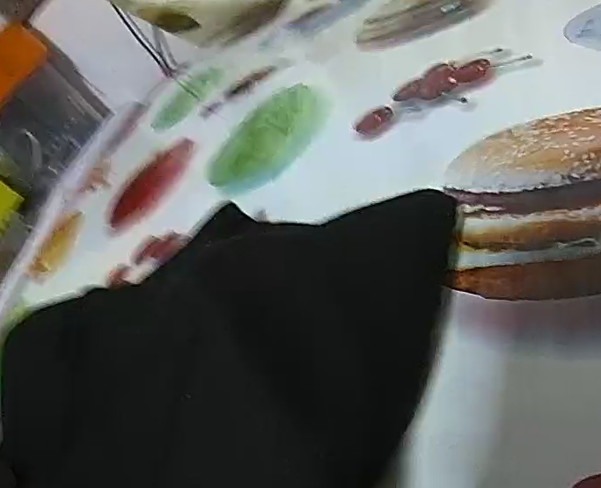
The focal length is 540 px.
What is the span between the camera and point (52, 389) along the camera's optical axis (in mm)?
205

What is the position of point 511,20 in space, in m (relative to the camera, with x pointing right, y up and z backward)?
(0.104, 0.117, -0.240)

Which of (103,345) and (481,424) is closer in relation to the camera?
(481,424)

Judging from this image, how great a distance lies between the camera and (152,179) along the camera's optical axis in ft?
1.26

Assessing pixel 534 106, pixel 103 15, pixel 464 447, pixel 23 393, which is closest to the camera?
pixel 464 447

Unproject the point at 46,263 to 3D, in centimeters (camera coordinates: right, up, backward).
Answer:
(-21.5, -0.8, -42.8)

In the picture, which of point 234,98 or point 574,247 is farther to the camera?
point 234,98

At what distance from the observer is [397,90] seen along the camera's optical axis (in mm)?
253

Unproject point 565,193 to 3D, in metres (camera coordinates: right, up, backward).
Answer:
(0.079, 0.019, -0.149)

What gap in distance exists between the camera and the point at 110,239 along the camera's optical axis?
35.8cm

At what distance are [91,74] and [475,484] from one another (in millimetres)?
772

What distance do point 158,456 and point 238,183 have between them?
0.16 metres

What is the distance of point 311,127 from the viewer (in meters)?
0.28

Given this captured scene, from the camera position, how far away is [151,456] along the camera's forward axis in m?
0.16

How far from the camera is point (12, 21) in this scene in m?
0.64

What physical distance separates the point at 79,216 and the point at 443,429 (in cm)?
40.7

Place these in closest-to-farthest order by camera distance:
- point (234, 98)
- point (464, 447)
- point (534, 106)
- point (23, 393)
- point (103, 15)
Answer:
1. point (464, 447)
2. point (534, 106)
3. point (23, 393)
4. point (234, 98)
5. point (103, 15)

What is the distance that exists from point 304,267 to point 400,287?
0.03m

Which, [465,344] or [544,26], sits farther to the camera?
[544,26]

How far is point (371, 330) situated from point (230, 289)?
0.05 metres

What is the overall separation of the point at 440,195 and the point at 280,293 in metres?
0.06

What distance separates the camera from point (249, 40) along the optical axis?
511 mm

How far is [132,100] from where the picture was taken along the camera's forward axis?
755 mm
